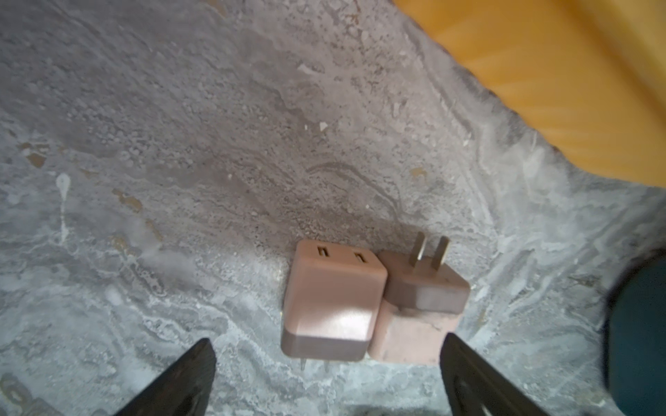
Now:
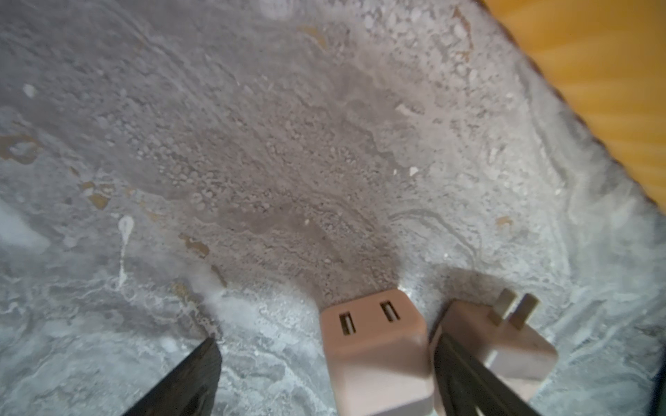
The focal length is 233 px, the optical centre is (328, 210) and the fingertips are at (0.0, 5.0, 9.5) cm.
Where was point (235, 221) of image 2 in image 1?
[162, 176]
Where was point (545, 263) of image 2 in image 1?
[466, 213]
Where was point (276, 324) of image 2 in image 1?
[213, 277]
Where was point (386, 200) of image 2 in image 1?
[302, 154]
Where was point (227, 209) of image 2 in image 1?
[154, 165]
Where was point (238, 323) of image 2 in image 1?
[177, 276]
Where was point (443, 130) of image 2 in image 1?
[345, 87]
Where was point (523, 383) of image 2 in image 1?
[441, 316]
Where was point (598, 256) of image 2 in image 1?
[518, 205]
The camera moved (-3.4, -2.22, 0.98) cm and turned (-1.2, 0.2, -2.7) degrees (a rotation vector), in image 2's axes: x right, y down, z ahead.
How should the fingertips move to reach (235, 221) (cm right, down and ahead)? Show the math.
In image 1: (162, 176)
Lens distortion: small
With the camera's turn undone = (162, 176) rotated by (1.2, -0.2, 2.7) degrees = (162, 163)
Disparity in x = 162 - 235 = -73 px
Pixels from centre = 162 - 328 = -166 px
Depth = (focal length * move right - pixels from centre * move ahead) / disparity = (233 * (-3.4) - (-166) * 0.98) / (-73) = (-792.2 - (-162.68)) / (-73) = -629.52 / (-73) = 8.6 cm
Right of the camera = (x - centre x) * depth / focal length = (235 - 328) * 8.6 / 233 = -3.4 cm
Down from the camera = (y - centre y) * depth / focal length = (221 - 210) * 8.6 / 233 = 0.4 cm
From the fingertips = (right, down, depth) - fingertips = (-3.4, 0.4, 8.6) - (0.0, 5.0, 9.5) = (-3.4, -4.6, -0.9) cm
Between the fingers? no
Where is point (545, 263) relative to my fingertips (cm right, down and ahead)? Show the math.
In image 1: (466, 213)
Lens distortion: small
With the camera's turn undone = (466, 213) rotated by (1.2, -0.2, 2.7) degrees = (465, 215)
Disparity in x = 465 - 545 = -80 px
Pixels from centre = 465 - 328 = 137 px
Depth = (focal length * move right - pixels from centre * move ahead) / disparity = (233 * (-3.4) - 137 * 0.98) / (-80) = (-792.2 - 134.26) / (-80) = -926.46 / (-80) = 11.6 cm
Right of the camera ≈ 10.9 cm
Down from the camera ≈ 2.4 cm
From the fingertips = (right, down, depth) - fingertips = (10.9, 2.4, 11.6) - (0.0, 5.0, 9.5) = (10.9, -2.6, 2.1) cm
Between the fingers? no
